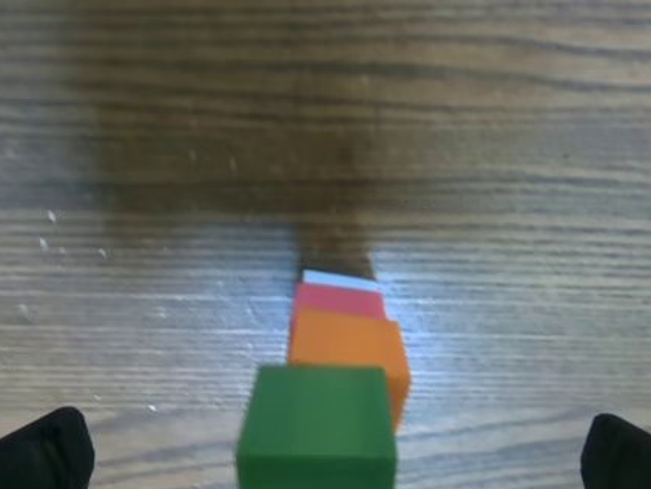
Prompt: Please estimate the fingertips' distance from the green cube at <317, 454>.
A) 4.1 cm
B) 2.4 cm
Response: B

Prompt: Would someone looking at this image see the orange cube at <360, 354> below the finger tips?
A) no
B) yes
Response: A

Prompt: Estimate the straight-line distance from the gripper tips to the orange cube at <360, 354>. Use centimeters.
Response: 1.8 cm.

